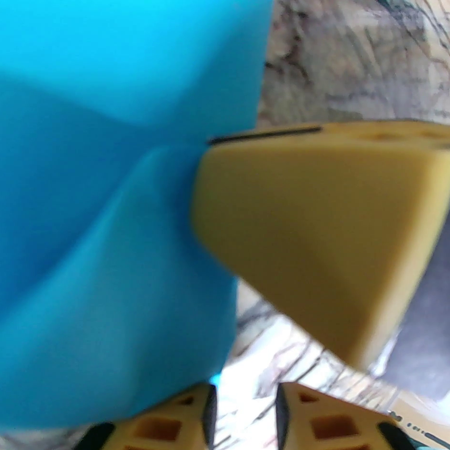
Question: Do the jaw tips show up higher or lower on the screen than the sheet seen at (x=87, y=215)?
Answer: lower

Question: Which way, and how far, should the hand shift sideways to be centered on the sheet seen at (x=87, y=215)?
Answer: left: 2.2 centimeters

